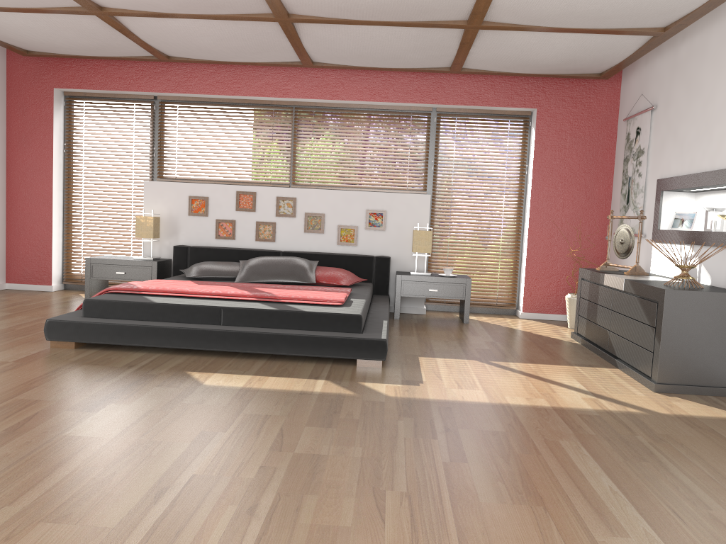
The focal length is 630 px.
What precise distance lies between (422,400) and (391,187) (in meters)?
3.62

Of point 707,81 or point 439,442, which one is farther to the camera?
point 707,81

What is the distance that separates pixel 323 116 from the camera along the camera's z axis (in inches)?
256

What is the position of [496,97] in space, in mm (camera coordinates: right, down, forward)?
(1325, -1732, 6232)

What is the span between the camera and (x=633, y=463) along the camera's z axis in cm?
253

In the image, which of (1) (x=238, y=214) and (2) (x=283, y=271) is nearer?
(2) (x=283, y=271)

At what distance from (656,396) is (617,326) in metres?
0.86

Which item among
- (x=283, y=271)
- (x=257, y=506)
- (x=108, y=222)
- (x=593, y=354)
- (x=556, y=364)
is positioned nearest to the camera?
(x=257, y=506)

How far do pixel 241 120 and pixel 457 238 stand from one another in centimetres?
256

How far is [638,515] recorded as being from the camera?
81.3 inches

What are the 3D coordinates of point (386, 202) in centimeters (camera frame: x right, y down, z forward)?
(23, -69, 627)

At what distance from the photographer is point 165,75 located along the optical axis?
637 cm

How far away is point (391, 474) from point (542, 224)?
14.8 feet

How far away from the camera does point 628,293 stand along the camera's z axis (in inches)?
168

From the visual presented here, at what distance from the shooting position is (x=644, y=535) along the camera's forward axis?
1.93 meters

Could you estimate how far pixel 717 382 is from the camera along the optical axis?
3675 millimetres

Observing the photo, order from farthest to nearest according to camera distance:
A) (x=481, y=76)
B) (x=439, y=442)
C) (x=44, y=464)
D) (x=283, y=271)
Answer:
(x=481, y=76) > (x=283, y=271) > (x=439, y=442) > (x=44, y=464)

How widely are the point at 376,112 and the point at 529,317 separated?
2.62 metres

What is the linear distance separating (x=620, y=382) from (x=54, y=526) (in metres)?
3.22

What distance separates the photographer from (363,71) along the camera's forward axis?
6275mm

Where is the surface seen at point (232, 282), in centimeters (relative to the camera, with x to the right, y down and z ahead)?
(-115, 9, 556)

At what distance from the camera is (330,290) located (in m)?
5.02

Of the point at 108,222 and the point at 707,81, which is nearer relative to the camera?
the point at 707,81
